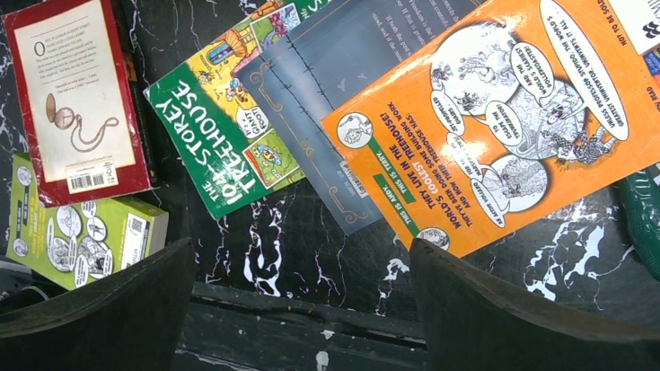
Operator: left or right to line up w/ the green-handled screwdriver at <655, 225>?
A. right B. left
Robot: A
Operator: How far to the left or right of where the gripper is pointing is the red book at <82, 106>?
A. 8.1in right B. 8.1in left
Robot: B
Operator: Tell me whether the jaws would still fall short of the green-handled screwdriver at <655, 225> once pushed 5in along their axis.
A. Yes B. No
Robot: B
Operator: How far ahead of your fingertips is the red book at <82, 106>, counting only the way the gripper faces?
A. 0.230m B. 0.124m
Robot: A
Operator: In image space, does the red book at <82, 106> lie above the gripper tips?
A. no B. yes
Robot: B
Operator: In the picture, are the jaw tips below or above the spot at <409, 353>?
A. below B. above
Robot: B
